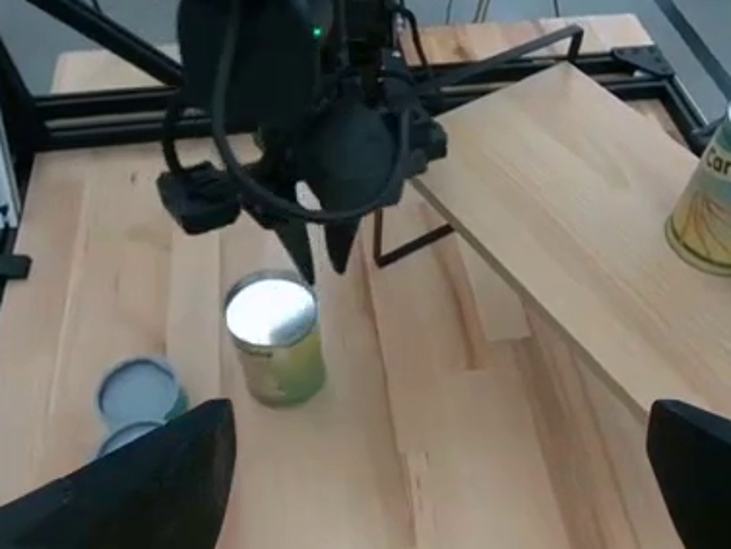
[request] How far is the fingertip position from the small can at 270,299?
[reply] 14.2 inches.
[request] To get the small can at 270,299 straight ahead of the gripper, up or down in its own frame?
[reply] Down.
